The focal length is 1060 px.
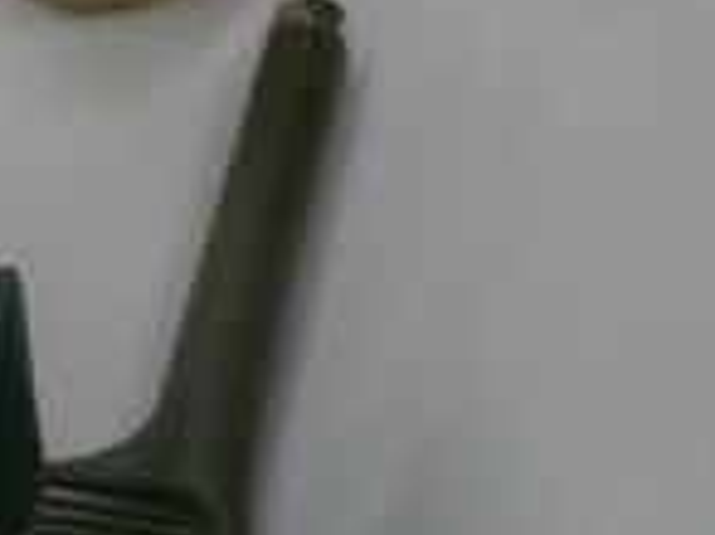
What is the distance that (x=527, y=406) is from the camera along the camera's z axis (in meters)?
0.195

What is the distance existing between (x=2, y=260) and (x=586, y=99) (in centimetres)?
13.2

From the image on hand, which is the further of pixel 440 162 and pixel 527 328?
pixel 440 162

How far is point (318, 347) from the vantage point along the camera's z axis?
203 millimetres

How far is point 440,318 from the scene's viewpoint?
0.206 m

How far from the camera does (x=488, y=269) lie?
21.3cm

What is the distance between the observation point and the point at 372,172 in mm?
228

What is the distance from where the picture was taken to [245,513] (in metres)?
0.181

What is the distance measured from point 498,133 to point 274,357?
7.5 centimetres

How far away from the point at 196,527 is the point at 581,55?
143 mm

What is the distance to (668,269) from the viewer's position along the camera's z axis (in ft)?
0.698

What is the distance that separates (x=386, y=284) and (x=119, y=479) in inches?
2.57

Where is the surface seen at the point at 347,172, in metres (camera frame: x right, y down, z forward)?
(-0.002, -0.021, 0.228)

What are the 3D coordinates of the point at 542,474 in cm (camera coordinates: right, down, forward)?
(3.3, 3.7, 18.7)

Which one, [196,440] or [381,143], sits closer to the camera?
[196,440]

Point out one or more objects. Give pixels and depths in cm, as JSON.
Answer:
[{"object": "comb", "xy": [177, 517], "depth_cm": 17.3}]

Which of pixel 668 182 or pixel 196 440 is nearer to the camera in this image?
pixel 196 440

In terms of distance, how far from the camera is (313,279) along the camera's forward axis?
0.211 meters
